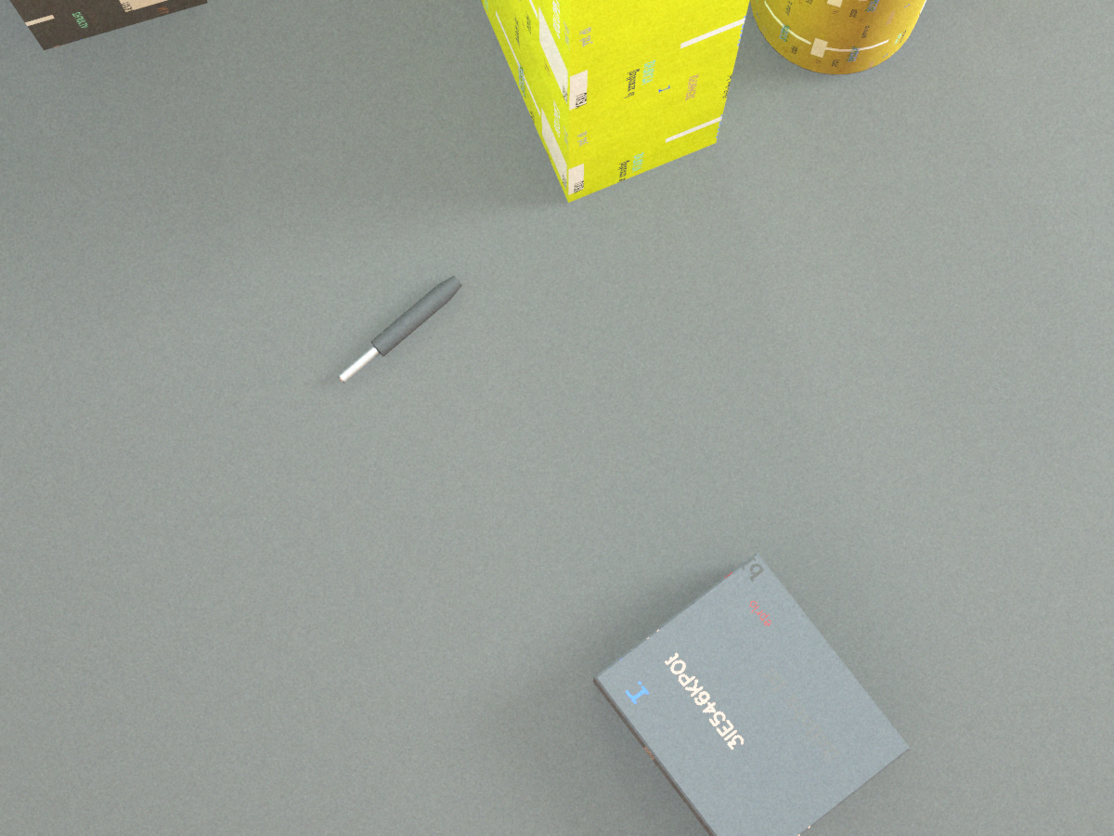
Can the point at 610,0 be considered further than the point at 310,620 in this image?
No

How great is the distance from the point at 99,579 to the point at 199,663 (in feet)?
0.160

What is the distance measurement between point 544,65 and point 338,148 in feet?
0.418

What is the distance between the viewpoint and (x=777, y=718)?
29.95 inches

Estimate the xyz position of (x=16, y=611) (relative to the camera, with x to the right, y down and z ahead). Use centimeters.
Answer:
(-19.9, 7.1, 79.6)

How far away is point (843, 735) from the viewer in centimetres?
76.0

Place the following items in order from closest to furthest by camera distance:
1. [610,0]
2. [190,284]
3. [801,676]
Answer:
[610,0] → [801,676] → [190,284]

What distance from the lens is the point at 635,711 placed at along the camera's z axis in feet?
2.497

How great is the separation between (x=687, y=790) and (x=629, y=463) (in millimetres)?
125

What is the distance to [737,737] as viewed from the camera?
2.492ft

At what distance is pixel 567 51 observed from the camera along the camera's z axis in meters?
0.662

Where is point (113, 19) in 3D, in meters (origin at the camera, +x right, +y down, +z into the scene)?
(-0.169, -0.152, 0.826)

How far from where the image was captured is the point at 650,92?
0.730 meters

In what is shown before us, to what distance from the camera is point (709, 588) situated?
2.616 ft

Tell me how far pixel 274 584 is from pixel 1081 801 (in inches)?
12.02

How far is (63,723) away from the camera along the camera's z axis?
789 mm
